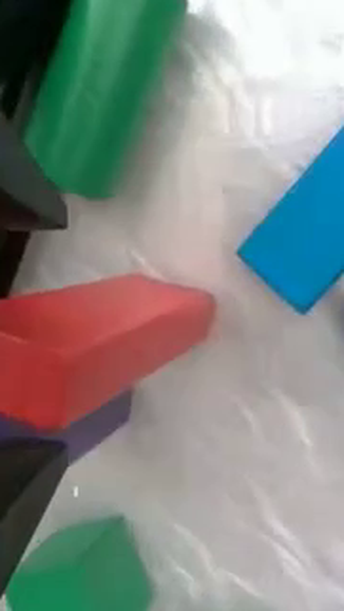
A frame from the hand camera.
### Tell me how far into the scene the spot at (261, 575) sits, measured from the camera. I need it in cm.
approximately 19.4 cm

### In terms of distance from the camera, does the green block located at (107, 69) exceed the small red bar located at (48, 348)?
yes

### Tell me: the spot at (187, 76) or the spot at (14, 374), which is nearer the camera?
the spot at (14, 374)

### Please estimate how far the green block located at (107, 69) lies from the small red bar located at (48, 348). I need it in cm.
approximately 8.5 cm

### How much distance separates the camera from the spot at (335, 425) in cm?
approximately 18.0 cm

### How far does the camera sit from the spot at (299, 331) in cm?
approximately 18.0 cm

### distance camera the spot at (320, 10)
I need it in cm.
approximately 16.7 cm

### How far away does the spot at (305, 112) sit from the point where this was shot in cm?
approximately 17.2 cm

